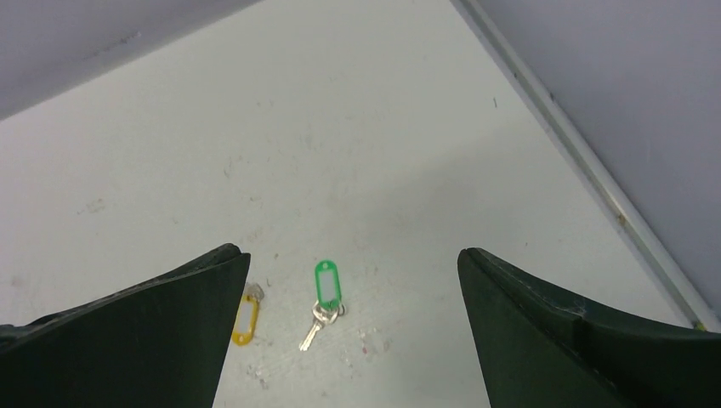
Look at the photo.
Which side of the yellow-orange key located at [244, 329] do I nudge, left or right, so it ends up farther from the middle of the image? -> right
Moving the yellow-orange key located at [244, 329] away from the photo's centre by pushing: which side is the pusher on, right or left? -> right
